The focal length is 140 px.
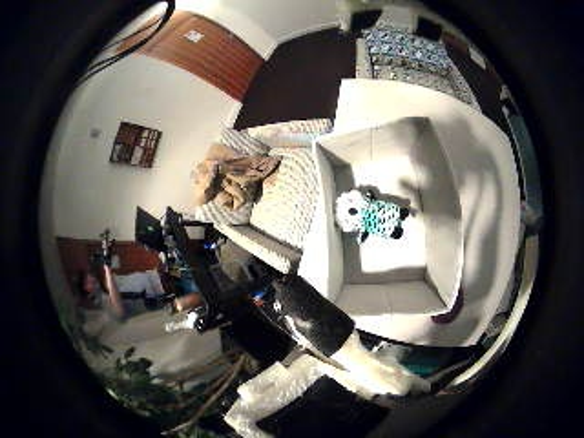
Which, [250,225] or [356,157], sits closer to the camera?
[356,157]

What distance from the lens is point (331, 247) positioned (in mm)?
235

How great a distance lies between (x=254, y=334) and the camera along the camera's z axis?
1.108 m

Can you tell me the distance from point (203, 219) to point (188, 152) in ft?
5.405

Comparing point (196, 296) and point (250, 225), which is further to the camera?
point (250, 225)

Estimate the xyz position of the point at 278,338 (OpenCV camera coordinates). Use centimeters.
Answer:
(-12.1, 131.1, 114.7)

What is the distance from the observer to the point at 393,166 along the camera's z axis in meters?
0.284

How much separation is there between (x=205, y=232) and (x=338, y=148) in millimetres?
2565

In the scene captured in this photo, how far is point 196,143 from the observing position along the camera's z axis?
1.718 meters

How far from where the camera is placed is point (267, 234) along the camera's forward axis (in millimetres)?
893

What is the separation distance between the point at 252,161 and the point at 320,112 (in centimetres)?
104.2

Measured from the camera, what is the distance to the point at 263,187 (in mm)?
938

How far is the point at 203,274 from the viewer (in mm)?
682

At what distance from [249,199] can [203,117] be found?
192.7 centimetres

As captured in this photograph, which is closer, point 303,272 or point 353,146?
point 353,146

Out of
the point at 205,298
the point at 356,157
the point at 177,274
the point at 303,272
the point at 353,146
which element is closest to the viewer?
the point at 353,146

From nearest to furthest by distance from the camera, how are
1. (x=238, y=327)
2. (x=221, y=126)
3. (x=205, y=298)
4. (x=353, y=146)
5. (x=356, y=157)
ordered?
1. (x=353, y=146)
2. (x=356, y=157)
3. (x=205, y=298)
4. (x=238, y=327)
5. (x=221, y=126)

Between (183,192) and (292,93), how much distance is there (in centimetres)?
216.6

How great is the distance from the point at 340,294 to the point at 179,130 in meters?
2.518

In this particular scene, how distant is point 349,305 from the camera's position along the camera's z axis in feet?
0.712

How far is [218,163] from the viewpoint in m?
0.646

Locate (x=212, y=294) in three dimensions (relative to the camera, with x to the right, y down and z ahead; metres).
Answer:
(-0.411, 0.422, 0.609)

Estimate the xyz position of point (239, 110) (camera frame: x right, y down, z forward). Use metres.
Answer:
(-0.908, -1.926, 2.035)
